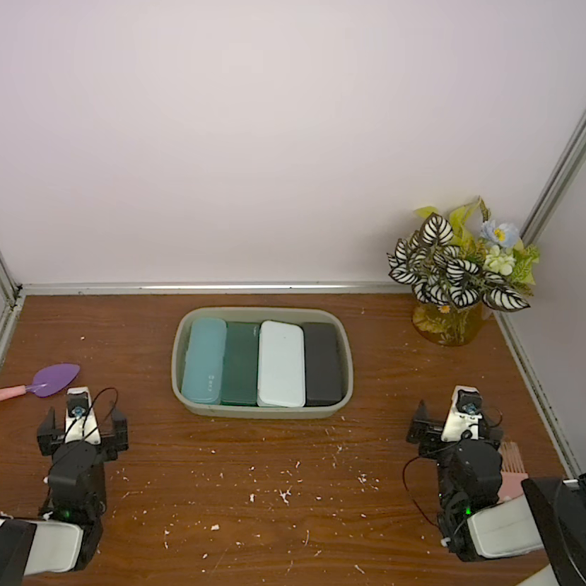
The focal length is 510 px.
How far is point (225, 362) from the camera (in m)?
1.032
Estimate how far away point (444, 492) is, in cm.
76.0
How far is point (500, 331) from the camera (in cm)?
117.2
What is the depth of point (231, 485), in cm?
92.2
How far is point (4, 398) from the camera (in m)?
1.044
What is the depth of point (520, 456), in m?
0.950
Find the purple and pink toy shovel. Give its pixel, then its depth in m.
(52, 378), 1.078 m
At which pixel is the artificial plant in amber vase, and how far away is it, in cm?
(458, 265), 88.8 cm
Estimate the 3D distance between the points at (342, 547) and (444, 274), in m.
0.507
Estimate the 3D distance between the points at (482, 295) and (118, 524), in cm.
76.0
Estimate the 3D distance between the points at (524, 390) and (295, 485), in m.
0.536
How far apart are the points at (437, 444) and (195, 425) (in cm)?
44.0
